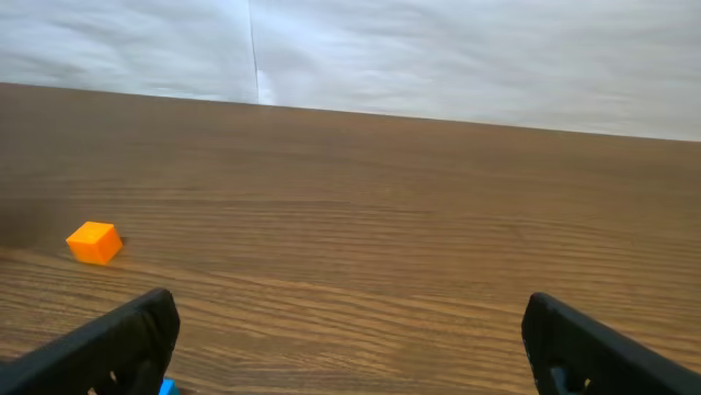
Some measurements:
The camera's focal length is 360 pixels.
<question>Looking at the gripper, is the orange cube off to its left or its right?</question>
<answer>Going by the photo, left.</answer>
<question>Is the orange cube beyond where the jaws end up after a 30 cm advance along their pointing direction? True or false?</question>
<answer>false</answer>
